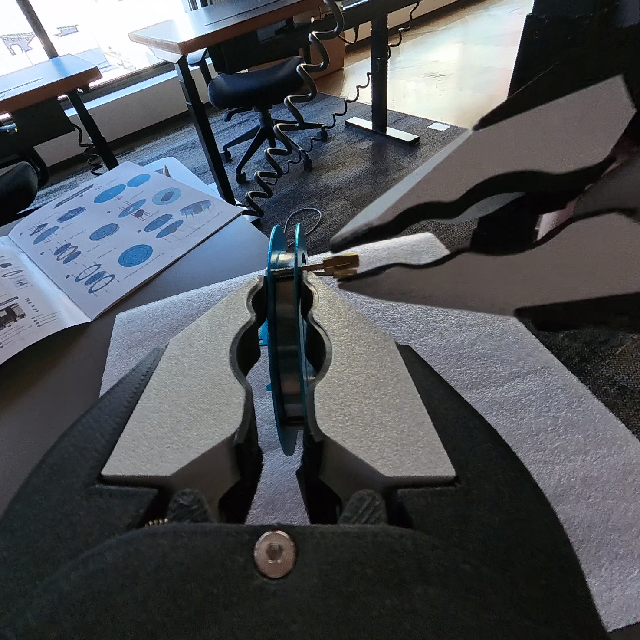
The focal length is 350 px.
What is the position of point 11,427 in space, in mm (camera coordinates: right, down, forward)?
(-238, 82, 248)

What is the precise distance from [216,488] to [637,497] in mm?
208

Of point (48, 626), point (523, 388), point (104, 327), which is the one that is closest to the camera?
point (48, 626)

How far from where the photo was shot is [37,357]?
0.961ft

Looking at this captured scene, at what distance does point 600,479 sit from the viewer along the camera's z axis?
0.619 feet

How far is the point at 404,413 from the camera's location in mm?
79

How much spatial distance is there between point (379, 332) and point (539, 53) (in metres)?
0.51

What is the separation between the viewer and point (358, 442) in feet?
0.23

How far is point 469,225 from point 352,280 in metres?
1.46

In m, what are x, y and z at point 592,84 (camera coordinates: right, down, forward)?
(0.084, -0.074, 0.116)

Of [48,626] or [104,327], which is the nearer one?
[48,626]

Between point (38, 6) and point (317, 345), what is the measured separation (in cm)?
359.7

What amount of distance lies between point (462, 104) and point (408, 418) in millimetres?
2677

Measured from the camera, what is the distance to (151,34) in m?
1.26

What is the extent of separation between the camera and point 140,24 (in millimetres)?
2590

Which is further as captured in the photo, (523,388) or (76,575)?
(523,388)

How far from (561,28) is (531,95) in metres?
0.41

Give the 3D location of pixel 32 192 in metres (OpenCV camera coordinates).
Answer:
(-1.148, -0.506, 1.266)

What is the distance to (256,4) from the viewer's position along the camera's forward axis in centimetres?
124.9

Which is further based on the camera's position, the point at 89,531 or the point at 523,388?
the point at 523,388

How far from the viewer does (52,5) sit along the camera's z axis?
2218mm

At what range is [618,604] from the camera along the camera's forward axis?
0.16 meters

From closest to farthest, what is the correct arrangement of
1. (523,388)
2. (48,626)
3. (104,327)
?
(48,626), (523,388), (104,327)
